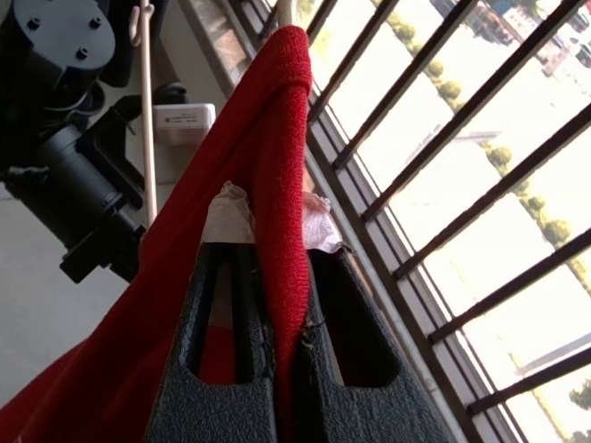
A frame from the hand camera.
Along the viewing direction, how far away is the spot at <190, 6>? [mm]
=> 1416
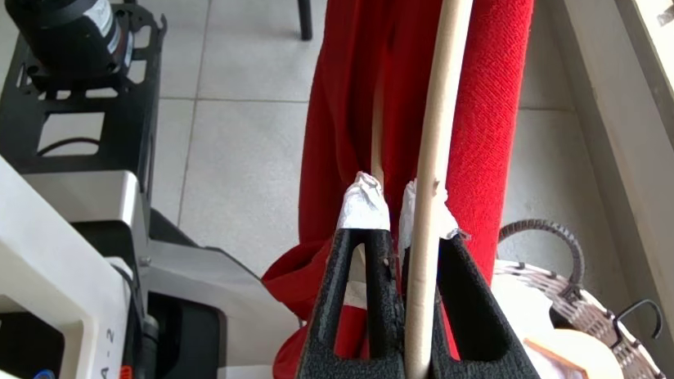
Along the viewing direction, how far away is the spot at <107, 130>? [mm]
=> 529
